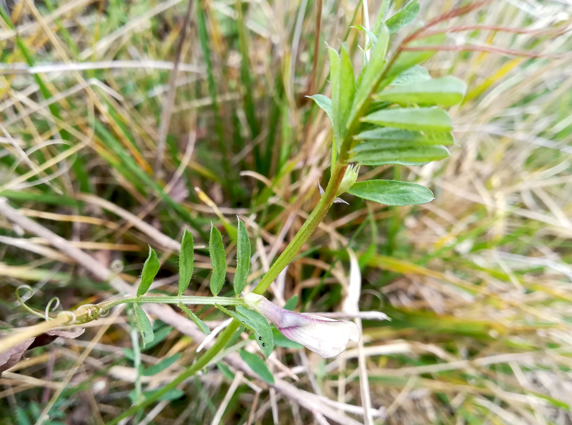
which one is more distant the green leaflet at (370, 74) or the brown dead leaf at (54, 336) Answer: The farther one is the brown dead leaf.
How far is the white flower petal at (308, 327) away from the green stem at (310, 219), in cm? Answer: Close to 2.1 cm.
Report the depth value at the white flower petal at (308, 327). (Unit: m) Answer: Roughly 0.085 m from the viewpoint.
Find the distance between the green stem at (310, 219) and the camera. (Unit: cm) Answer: Somewhere near 8.5 cm.
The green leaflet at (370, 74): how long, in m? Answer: 0.018 m, roughly.
